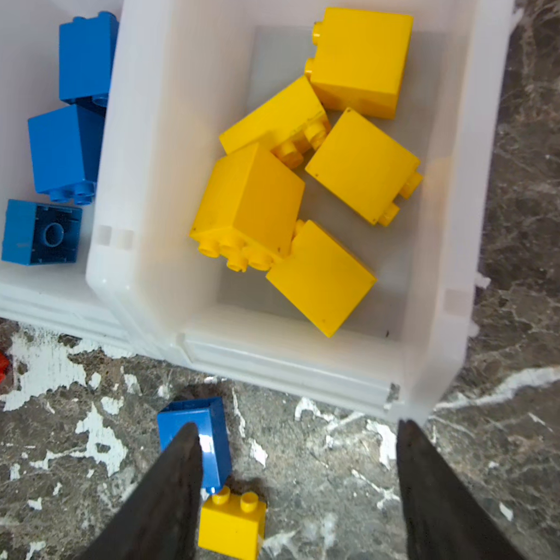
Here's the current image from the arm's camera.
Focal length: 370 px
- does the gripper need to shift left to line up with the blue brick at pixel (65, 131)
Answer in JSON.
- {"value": true}
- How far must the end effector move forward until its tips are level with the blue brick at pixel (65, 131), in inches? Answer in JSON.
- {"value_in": 5}
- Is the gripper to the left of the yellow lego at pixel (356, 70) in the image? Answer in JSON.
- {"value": true}
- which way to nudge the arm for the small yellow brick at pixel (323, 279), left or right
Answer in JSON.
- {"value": "right"}
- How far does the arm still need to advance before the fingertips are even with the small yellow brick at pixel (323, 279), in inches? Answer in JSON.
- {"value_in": 3}
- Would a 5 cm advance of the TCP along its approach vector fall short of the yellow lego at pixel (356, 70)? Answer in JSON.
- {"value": true}
